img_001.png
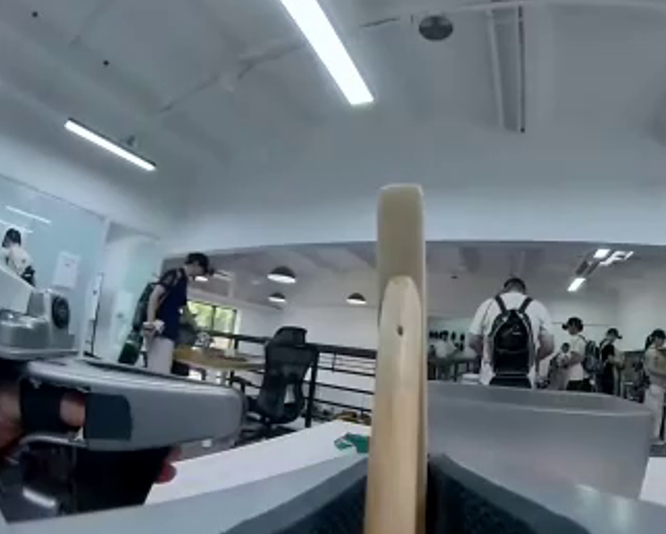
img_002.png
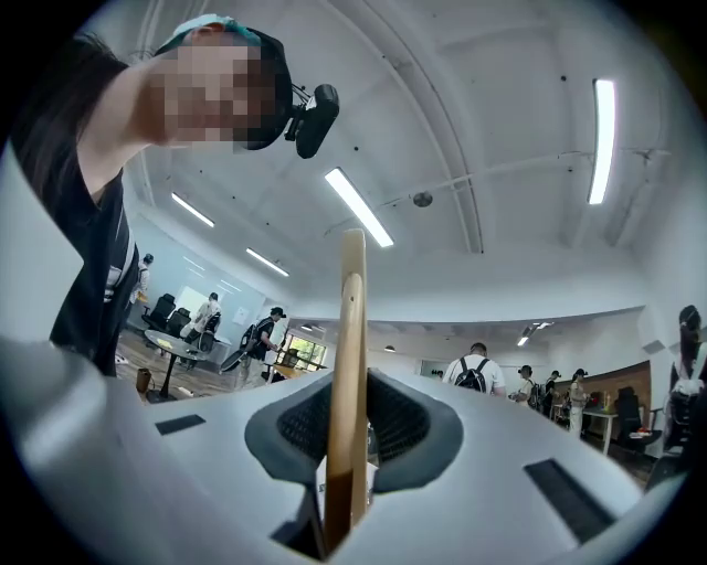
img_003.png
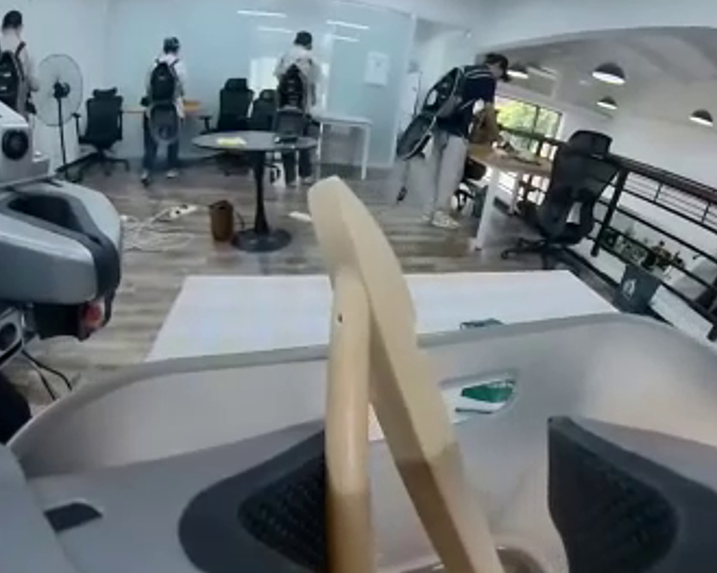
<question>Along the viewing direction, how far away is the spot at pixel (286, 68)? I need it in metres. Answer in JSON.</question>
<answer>{"answer_m": 3.4}</answer>
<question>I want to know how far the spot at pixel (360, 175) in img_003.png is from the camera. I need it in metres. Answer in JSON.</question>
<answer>{"answer_m": 4.9}</answer>
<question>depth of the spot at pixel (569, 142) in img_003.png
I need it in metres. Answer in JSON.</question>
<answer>{"answer_m": 1.9}</answer>
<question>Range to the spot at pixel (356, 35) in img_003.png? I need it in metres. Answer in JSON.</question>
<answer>{"answer_m": 4.5}</answer>
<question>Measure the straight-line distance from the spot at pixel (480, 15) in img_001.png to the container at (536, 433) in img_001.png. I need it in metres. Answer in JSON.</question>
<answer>{"answer_m": 3.3}</answer>
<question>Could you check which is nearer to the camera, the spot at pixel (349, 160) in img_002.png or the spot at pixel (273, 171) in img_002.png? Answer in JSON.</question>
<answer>{"answer": "spot at pixel (349, 160) in img_002.png"}</answer>
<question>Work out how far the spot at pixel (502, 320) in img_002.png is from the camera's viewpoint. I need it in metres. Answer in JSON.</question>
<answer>{"answer_m": 2.1}</answer>
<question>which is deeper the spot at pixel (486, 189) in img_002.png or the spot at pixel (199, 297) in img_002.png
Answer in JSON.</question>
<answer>{"answer": "spot at pixel (199, 297) in img_002.png"}</answer>
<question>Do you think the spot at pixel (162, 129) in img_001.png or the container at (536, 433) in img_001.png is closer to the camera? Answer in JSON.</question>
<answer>{"answer": "container at (536, 433) in img_001.png"}</answer>
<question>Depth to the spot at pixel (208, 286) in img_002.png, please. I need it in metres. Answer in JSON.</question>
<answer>{"answer_m": 4.2}</answer>
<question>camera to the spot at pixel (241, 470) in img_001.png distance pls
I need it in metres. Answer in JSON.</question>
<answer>{"answer_m": 0.6}</answer>
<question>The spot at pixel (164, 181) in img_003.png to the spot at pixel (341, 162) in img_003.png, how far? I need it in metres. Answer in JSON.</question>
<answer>{"answer_m": 2.7}</answer>
